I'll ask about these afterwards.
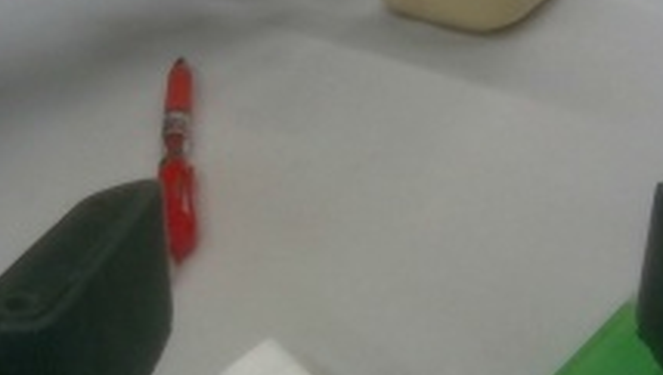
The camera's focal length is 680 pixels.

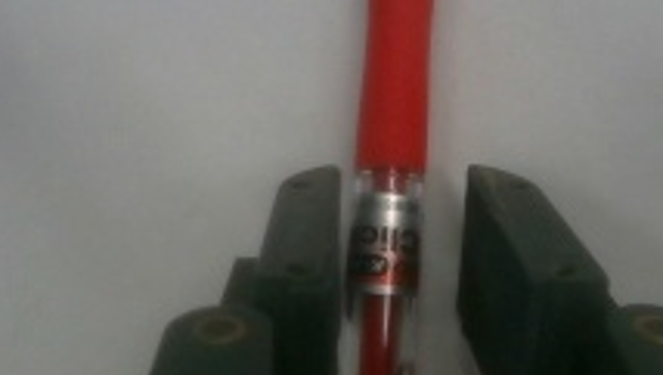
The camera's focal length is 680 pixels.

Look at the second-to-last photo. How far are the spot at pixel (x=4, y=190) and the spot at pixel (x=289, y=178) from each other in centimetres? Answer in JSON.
{"result_cm": 12.2}

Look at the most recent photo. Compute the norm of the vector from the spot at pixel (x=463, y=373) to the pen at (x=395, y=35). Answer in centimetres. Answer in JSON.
{"result_cm": 5.7}

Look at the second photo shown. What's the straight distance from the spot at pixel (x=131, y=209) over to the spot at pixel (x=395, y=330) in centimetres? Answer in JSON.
{"result_cm": 5.2}

